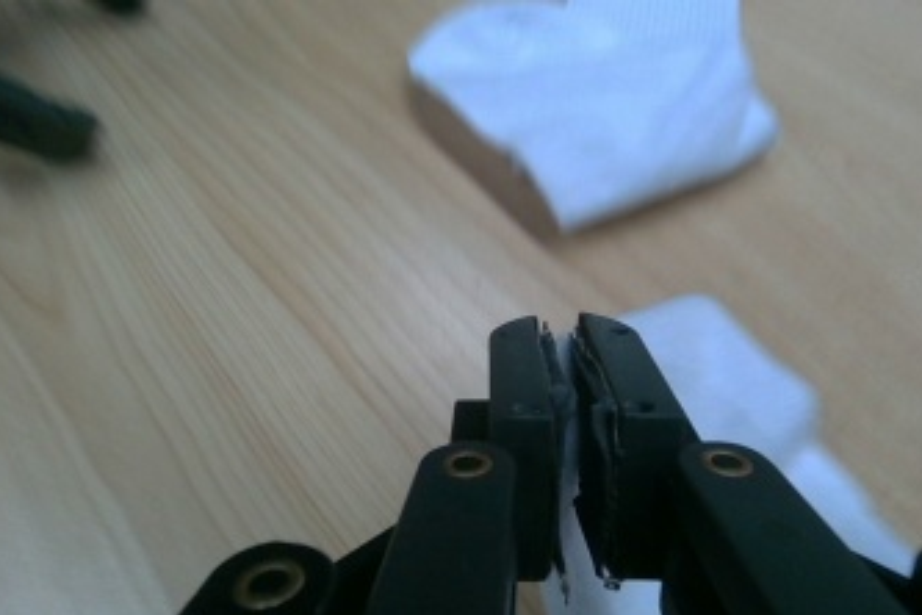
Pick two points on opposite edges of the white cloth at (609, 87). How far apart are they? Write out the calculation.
Real size ≈ 10.2 cm
Endpoints: (477, 132), (740, 44)
Size in the image = √((740 − 477)² + (132 − 44)²) = 277 px
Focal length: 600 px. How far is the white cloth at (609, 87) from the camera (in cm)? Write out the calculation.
Distance = focal length × real size ÷ size in the image = 600 × 10.2 ÷ 277 = 22.1 cm
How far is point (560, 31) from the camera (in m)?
0.234
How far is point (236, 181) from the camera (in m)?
0.215
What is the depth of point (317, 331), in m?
0.185
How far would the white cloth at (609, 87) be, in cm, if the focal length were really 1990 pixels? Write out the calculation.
Distance = focal length × real size ÷ size in the image = 1990 × 10.2 ÷ 277 = 73.3 cm
